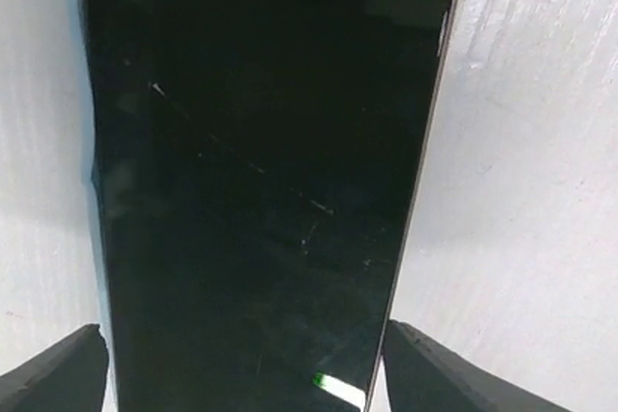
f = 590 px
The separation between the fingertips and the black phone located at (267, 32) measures 7 cm.
